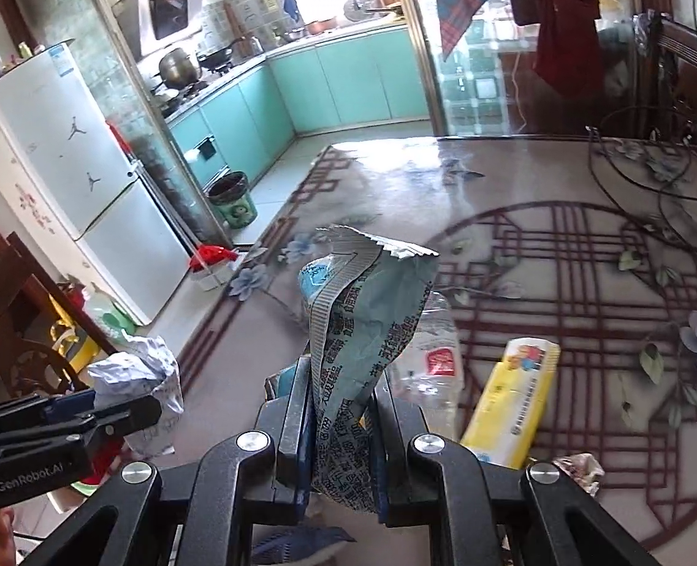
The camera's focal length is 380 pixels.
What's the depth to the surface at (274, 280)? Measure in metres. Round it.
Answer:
The depth is 0.50 m.
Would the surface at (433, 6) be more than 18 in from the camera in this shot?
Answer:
yes
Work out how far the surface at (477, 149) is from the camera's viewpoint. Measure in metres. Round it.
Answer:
The surface at (477, 149) sits about 0.59 m away.
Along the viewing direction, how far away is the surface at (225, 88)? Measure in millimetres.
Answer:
2134 mm, roughly.
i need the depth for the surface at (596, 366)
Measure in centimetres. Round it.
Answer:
About 28 cm.
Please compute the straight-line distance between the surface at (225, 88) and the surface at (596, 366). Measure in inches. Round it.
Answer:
Somewhere around 98 in.
